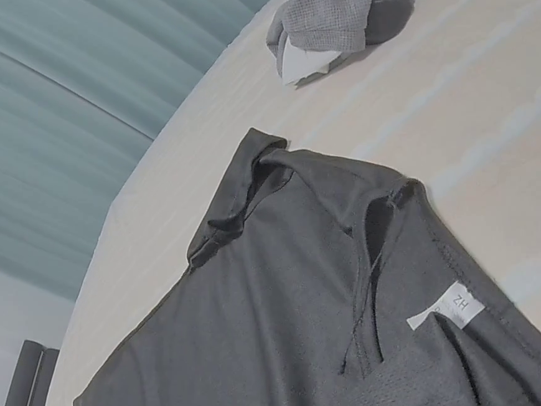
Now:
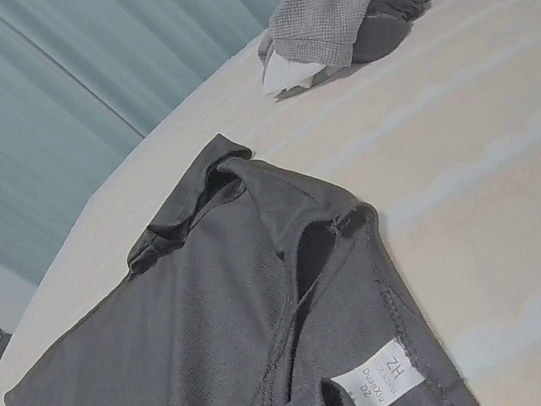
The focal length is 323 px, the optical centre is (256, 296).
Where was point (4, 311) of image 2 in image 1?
[43, 327]
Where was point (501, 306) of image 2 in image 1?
[533, 247]
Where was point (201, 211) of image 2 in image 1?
[253, 201]
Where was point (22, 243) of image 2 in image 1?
[49, 259]
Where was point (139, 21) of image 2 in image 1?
[129, 26]
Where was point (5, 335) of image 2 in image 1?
[50, 350]
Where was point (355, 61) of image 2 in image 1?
[368, 44]
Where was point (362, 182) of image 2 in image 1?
[402, 159]
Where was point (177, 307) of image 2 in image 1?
[252, 288]
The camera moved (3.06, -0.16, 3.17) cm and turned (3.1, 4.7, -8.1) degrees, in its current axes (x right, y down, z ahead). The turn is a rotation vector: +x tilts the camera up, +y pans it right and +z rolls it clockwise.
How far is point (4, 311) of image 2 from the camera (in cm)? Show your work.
Same point in image 1: (43, 327)
Lens distortion: too large to triangulate
Depth by eye ≈ 204.9 cm
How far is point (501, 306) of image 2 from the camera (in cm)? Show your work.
Same point in image 1: (533, 247)
Lens distortion: too large to triangulate
Depth by eye ≈ 9.1 cm
